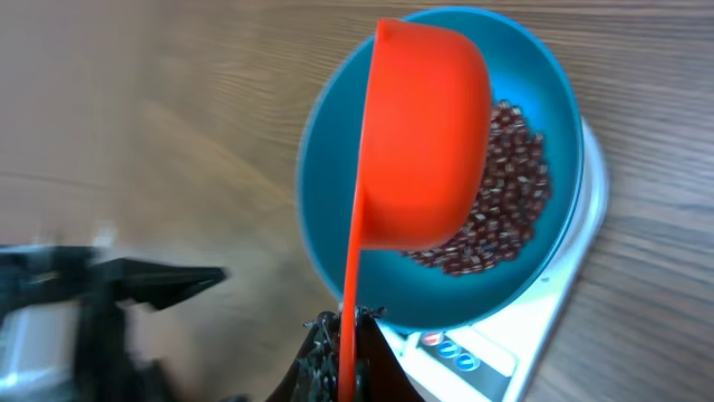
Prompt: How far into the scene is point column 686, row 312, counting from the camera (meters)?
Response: 0.186 meters

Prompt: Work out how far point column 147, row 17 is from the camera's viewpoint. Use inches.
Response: 29.3 inches

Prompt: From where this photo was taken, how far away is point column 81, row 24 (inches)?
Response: 26.8 inches

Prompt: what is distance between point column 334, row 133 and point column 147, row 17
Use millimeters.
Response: 725 millimeters

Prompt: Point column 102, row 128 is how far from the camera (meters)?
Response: 0.772 meters

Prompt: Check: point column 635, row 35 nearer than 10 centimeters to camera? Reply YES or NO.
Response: NO

